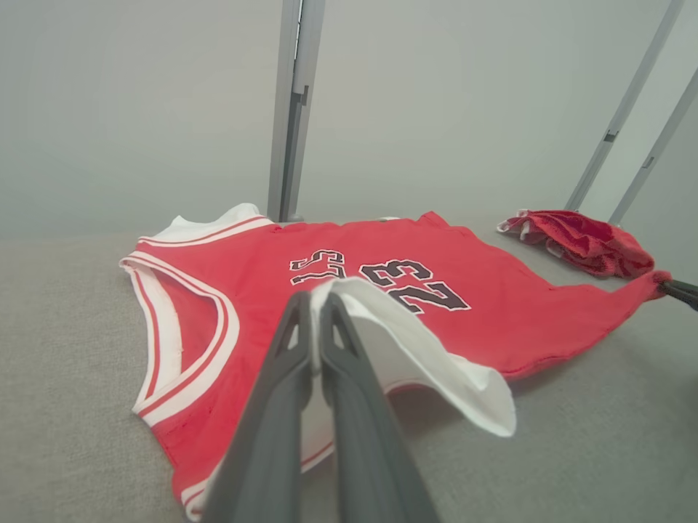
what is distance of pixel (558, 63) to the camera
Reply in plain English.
About 0.884 metres.

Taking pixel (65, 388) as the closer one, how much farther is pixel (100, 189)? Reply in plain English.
Roughly 0.387 metres farther from the camera.

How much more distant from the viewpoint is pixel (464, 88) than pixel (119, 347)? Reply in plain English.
About 0.585 metres further away.

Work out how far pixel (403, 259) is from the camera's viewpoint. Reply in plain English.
Roughly 0.404 metres from the viewpoint.

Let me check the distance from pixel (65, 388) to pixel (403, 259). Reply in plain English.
Looks like 0.321 metres.

